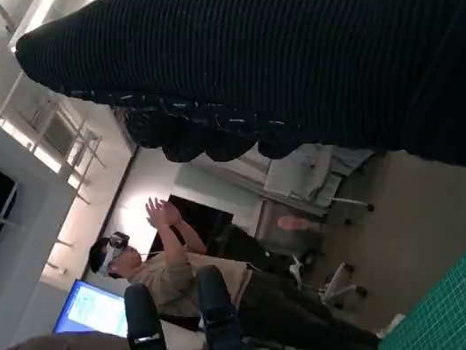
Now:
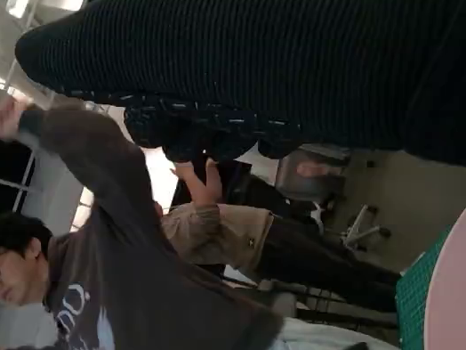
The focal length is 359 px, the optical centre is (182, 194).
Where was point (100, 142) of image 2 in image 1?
moved
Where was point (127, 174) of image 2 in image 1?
moved
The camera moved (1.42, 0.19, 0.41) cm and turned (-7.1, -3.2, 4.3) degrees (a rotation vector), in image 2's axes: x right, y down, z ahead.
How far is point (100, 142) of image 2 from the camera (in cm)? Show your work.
Match in image 1: it moved, so can't triangulate
Depth by eye ≈ 55.1 cm
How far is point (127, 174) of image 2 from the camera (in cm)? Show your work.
Match in image 1: it moved, so can't triangulate
Depth by eye ≈ 57.1 cm
